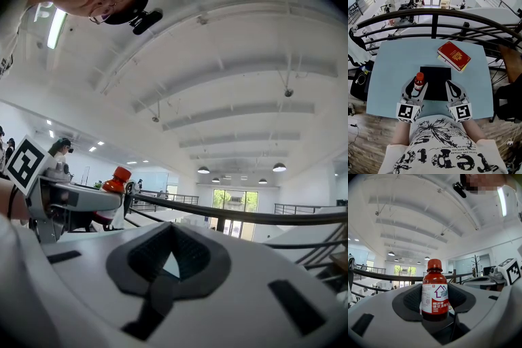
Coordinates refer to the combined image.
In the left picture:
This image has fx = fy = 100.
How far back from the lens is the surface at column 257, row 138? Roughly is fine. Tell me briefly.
It's roughly 335cm from the lens.
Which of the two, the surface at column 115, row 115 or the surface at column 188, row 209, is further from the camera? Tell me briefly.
The surface at column 115, row 115 sits farther back.
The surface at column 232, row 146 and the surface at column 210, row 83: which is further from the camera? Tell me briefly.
The surface at column 232, row 146 is the more distant one.
